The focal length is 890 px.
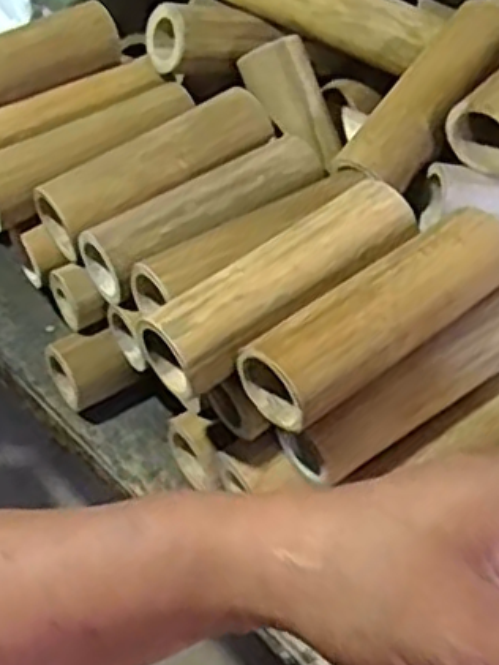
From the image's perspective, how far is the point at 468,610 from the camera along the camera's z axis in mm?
271

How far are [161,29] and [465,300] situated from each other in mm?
345

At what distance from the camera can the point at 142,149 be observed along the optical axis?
629mm

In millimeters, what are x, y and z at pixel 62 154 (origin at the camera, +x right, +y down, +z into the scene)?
(-137, -131, 642)

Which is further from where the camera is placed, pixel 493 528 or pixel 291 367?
pixel 291 367

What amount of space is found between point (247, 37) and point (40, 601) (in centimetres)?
51.8

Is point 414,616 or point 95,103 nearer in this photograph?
point 414,616

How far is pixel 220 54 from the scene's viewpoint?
703 mm

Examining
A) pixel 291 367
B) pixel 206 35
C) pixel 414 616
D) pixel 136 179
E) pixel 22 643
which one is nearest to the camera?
pixel 414 616

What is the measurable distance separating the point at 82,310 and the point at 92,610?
0.350 m

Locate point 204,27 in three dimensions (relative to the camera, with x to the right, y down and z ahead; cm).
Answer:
(-3.5, -23.8, 67.9)

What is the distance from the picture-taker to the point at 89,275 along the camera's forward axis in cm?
62.5

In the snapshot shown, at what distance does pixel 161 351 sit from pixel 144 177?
0.517 ft

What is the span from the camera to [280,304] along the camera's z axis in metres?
0.509

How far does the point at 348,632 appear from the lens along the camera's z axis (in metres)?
0.285

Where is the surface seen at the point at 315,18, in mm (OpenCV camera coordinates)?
(53, -252, 700)

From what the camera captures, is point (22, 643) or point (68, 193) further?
point (68, 193)

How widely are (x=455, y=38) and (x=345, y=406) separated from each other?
31.4 cm

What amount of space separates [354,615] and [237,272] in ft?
0.906

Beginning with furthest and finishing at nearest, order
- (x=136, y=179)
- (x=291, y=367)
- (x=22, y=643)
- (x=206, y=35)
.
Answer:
(x=206, y=35) → (x=136, y=179) → (x=291, y=367) → (x=22, y=643)

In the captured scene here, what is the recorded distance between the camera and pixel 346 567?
28.4 centimetres

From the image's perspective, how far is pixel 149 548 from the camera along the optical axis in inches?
12.09

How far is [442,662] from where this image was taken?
27.3 centimetres
